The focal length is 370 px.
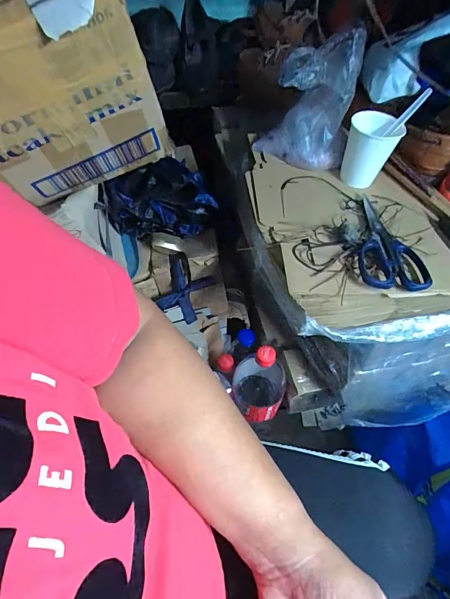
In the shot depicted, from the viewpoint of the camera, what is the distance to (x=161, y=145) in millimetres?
474

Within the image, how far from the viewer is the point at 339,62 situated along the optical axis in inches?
19.19

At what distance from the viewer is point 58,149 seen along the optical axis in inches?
16.09

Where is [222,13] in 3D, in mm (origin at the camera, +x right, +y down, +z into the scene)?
(-6, -721, 927)

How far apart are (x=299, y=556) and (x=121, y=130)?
443 millimetres

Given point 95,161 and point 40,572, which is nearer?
point 40,572

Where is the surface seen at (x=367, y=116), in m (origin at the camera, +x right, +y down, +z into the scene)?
(0.200, -0.257, 0.518)

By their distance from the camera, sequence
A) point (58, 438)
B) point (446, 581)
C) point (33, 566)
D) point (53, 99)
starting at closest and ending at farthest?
point (33, 566)
point (58, 438)
point (53, 99)
point (446, 581)

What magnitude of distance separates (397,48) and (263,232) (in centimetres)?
36.3

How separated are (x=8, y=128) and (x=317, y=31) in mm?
622

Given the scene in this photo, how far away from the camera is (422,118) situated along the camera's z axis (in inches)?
21.62

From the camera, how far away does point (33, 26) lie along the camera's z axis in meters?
0.297

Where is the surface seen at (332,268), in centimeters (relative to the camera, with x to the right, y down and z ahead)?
(13.3, -3.8, 45.5)

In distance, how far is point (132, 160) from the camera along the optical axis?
18.66 inches

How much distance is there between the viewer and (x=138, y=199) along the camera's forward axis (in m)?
0.568

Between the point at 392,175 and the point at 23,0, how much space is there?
48.7cm

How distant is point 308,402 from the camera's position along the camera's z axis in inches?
26.84

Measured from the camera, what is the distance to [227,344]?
0.758 meters

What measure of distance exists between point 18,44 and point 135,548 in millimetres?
373

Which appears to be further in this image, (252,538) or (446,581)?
(446,581)

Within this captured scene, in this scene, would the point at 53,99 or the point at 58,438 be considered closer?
the point at 58,438

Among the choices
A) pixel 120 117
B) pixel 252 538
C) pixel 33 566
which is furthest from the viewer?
pixel 120 117

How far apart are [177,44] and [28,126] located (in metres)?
0.576
